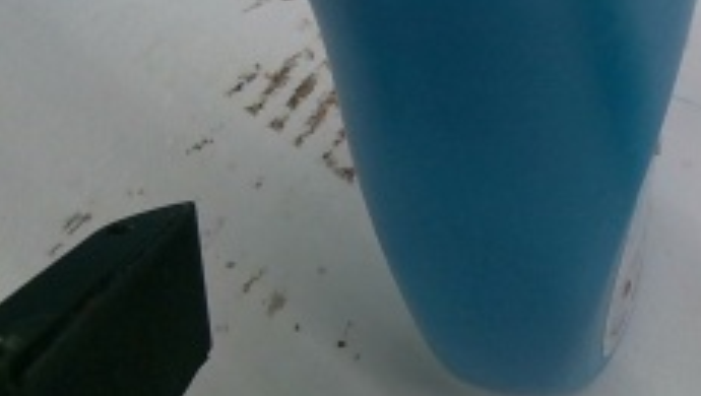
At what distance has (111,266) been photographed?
8.1cm

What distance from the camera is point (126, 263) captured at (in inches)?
3.22

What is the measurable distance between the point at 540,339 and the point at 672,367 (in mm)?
56

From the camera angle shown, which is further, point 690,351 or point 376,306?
point 376,306

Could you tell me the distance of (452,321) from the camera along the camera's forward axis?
0.114 m

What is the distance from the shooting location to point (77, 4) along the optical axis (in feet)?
0.901

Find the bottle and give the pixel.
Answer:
[519,102]

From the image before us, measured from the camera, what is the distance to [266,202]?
0.203 metres

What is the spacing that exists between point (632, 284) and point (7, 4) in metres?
0.263

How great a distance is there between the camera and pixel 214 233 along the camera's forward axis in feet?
0.667

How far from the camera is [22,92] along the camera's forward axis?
0.257 metres

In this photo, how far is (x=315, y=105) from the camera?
21.7 cm

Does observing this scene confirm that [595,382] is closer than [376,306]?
Yes

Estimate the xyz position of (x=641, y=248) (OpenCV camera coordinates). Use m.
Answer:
(0.075, 0.013, 0.163)

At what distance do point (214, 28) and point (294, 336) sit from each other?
123 mm

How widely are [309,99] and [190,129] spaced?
40mm

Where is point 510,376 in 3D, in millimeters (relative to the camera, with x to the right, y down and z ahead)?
(32, 35, 129)

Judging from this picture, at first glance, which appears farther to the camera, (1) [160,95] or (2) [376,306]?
(1) [160,95]
